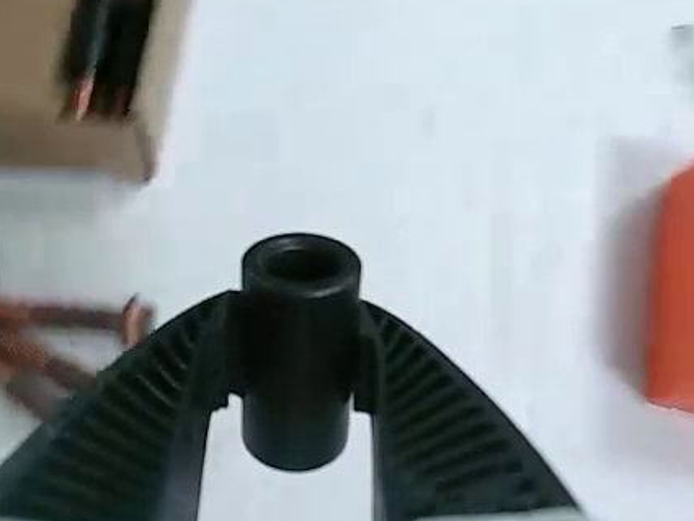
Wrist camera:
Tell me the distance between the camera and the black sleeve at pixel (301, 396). 5.2 inches
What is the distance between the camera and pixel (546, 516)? 3.4 inches
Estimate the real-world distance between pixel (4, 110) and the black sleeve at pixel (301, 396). 7.2 inches
